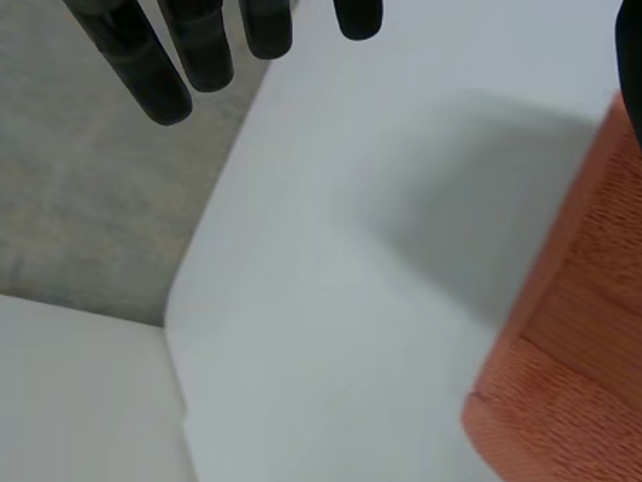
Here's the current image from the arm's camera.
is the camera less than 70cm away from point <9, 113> Yes
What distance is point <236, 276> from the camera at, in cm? 45.7cm
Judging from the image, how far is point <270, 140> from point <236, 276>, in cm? 12.0cm
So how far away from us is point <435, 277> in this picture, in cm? 25.6cm
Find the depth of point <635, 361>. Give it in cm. 16.6cm
